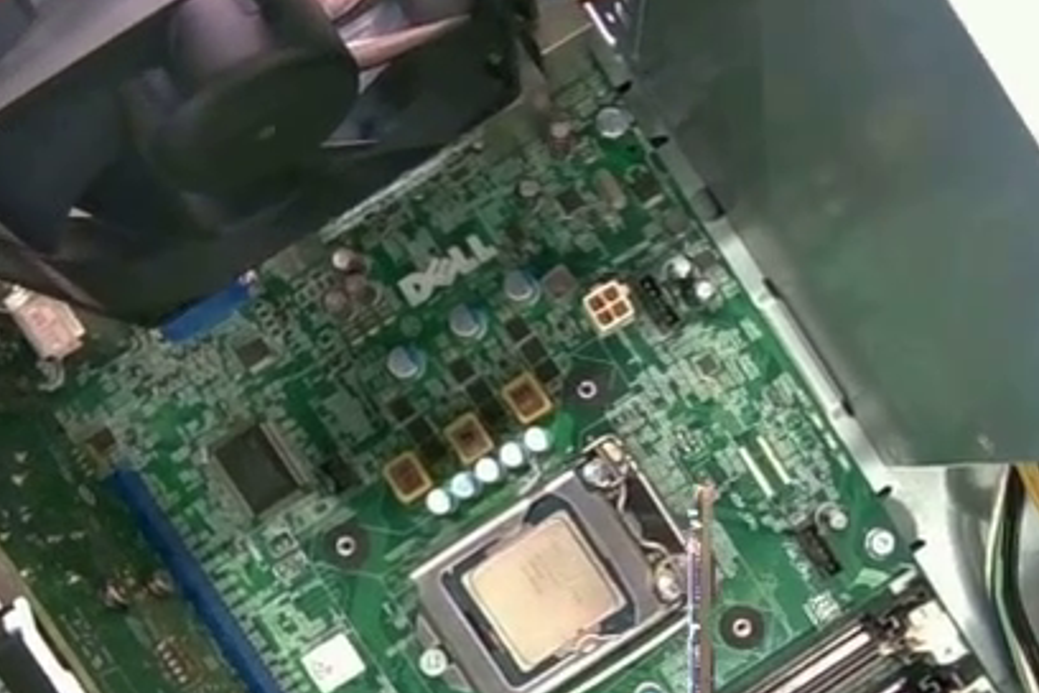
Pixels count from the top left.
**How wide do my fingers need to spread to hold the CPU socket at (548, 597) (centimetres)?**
6.8 cm

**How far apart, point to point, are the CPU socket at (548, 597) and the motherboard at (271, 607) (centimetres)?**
7.3 cm

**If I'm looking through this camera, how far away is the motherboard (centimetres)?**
26.3 cm

